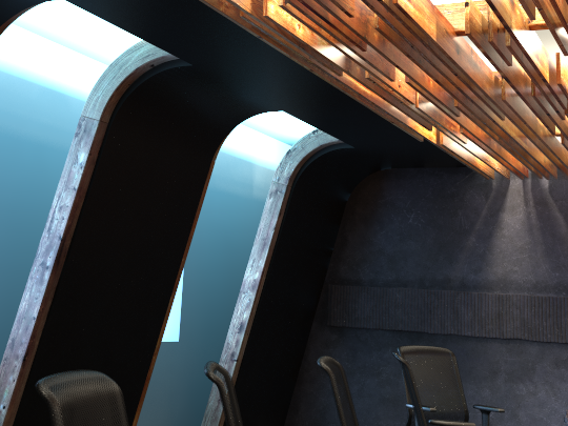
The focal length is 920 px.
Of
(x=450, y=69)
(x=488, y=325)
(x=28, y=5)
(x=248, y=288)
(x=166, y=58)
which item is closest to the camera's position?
(x=28, y=5)

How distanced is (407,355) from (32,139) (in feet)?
11.5

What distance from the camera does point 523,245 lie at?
10.1 metres

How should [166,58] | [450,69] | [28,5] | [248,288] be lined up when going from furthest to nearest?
[248,288] > [166,58] > [450,69] > [28,5]

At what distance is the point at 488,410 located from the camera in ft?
25.0

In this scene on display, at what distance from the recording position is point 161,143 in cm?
714

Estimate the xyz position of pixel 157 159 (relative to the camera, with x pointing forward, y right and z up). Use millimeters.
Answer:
(7151, -982, 410)

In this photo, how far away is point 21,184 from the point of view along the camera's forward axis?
24.4 feet

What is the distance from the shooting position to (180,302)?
986cm

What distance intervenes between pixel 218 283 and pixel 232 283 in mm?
368

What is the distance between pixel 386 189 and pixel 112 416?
315 inches

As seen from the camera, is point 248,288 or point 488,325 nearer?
point 248,288

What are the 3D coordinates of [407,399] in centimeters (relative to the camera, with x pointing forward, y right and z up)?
(756, 94, -140)

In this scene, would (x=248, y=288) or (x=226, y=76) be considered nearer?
(x=226, y=76)

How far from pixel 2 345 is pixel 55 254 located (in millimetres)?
1312

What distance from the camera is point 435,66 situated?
563cm

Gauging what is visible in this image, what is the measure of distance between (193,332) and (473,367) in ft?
9.64

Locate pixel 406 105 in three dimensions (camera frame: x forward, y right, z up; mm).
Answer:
(6737, 888, 777)

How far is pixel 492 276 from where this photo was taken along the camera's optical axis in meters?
10.2

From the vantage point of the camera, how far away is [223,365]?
31.1 feet

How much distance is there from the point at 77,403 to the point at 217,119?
4.99 metres

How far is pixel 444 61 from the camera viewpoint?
5.48 m

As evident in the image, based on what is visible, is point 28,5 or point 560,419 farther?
point 560,419
